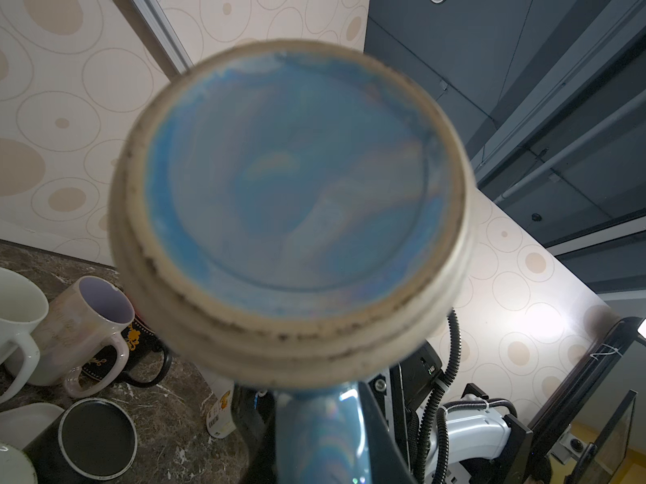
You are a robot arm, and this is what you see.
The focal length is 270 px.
Out of the spot at pixel (39, 163) and the spot at pixel (124, 426), closest to the camera is the spot at pixel (124, 426).
Relative to the spot at pixel (354, 453), the spot at pixel (549, 457) is further back by 596 millimetres.
The range from the camera to the spot at pixel (70, 173) is 501 millimetres.
Measured point to point, the spot at pixel (39, 163) and the spot at pixel (123, 74) are 200 millimetres apart.
The z-distance from the camera to the spot at pixel (99, 91) is 445 millimetres.
The range from the camera to the spot at pixel (123, 74) is 453 millimetres.
Measured in 3D, the distance from the spot at pixel (124, 426) to the spot at pixel (99, 91) is 472 millimetres.
